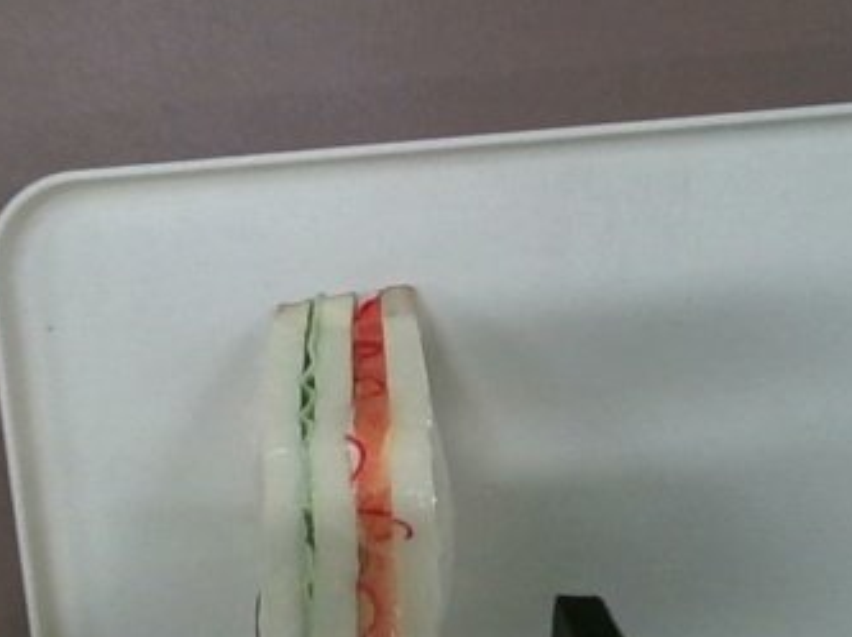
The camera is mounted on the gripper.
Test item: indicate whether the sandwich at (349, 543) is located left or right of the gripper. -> right
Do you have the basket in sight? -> no
